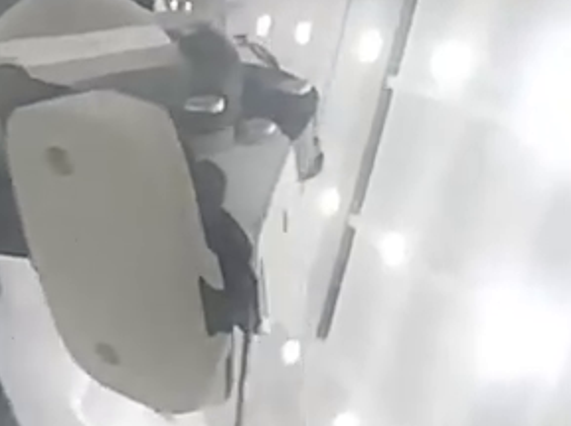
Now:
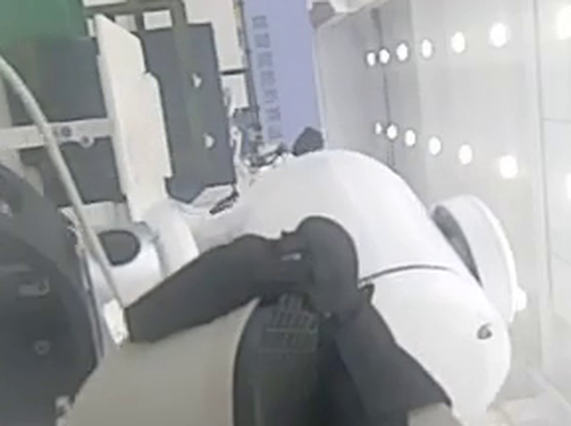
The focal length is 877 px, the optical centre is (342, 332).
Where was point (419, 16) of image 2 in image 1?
out of view
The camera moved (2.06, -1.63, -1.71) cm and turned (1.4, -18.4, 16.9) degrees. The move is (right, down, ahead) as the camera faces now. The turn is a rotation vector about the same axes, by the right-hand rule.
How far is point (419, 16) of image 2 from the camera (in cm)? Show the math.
In image 1: out of view, so can't triangulate
Estimated depth ~ 744.1 cm
